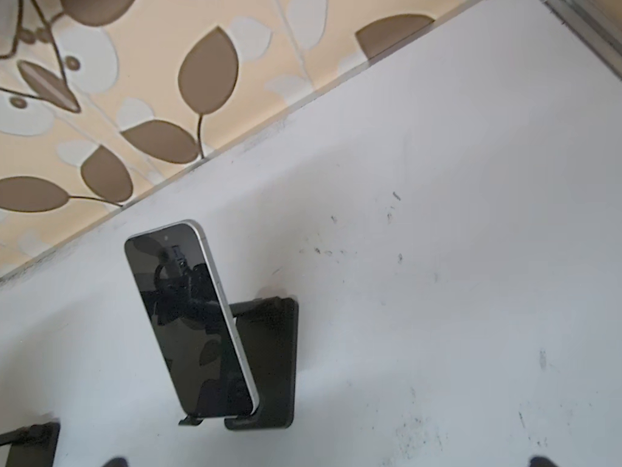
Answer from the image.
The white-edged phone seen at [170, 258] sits 12 inches from the camera.
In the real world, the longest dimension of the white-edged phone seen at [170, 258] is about 6 inches.
